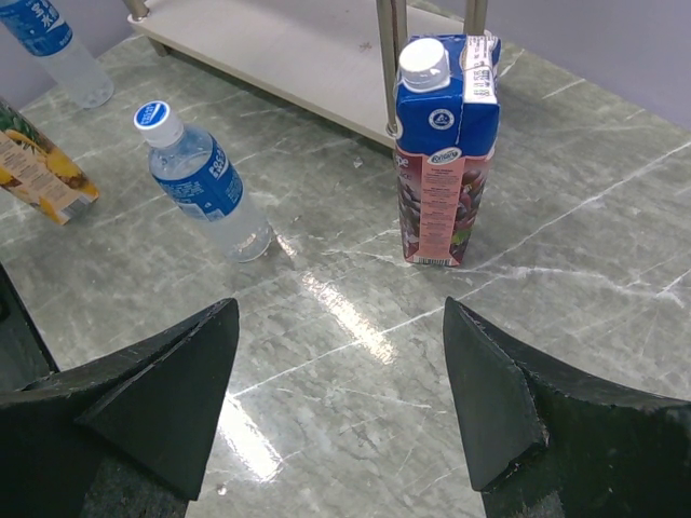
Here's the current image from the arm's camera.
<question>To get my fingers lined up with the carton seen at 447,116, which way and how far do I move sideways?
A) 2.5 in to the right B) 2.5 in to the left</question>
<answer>A</answer>
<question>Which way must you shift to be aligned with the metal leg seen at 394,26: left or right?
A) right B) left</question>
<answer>A</answer>
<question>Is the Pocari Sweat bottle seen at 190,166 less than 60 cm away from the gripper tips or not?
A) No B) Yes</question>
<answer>B</answer>
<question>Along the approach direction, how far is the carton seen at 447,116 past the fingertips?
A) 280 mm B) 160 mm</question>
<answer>B</answer>
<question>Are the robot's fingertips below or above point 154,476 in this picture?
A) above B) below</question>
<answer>A</answer>
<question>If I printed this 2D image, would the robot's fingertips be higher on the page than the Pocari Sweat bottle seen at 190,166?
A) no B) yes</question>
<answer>A</answer>
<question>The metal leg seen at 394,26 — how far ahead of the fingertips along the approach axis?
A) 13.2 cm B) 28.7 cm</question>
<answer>B</answer>
